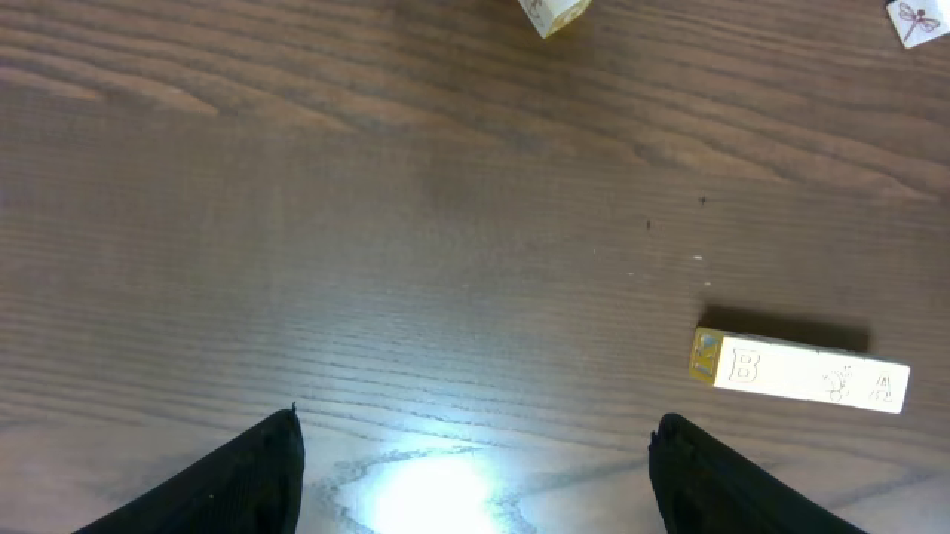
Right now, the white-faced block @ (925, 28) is 37.3 cm from the gripper tips.
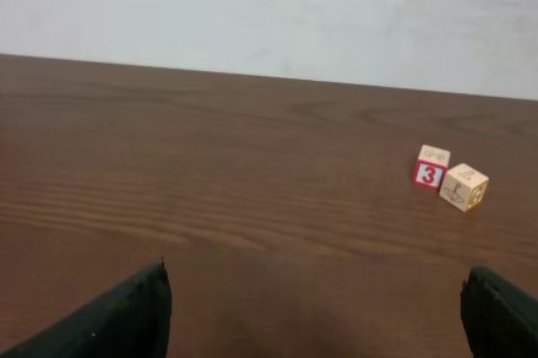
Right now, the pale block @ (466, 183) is 30.5 cm from the gripper tips.
